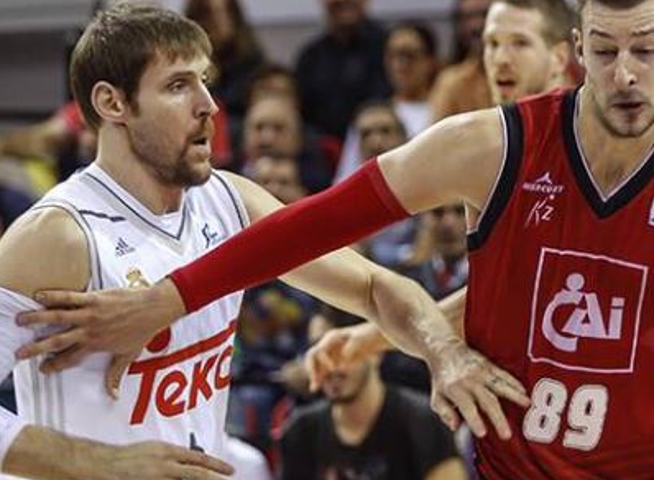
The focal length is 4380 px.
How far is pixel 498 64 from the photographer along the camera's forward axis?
1287 centimetres

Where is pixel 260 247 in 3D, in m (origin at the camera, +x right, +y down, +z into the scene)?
(-0.16, 0.02, 10.25)

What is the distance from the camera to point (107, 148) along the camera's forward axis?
10798 mm

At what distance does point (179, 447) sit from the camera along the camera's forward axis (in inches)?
396

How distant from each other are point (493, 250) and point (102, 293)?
0.96 meters

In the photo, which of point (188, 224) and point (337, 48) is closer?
point (188, 224)

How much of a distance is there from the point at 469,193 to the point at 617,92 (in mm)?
550

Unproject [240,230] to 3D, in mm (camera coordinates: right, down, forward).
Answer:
(-213, -22, 10797)

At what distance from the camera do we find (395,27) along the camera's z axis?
912 inches

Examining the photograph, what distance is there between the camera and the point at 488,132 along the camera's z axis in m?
10.4

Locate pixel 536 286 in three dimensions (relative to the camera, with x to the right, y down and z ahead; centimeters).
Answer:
(49, 11, 1032)

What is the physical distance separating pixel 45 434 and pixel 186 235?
0.97 m

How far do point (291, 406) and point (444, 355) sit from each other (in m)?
7.76

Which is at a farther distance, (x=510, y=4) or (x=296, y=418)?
(x=296, y=418)

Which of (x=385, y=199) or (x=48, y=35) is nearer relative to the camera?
(x=385, y=199)

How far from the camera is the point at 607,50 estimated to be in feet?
33.1

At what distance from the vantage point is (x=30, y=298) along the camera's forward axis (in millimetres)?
10227

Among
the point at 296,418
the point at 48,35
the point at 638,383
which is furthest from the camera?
the point at 48,35

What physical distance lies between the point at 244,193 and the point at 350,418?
16.7 ft

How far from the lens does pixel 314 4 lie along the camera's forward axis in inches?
959

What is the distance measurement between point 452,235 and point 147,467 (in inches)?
308

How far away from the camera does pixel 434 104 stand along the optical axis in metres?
20.0

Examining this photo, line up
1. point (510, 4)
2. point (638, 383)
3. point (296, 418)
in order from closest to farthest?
point (638, 383)
point (510, 4)
point (296, 418)
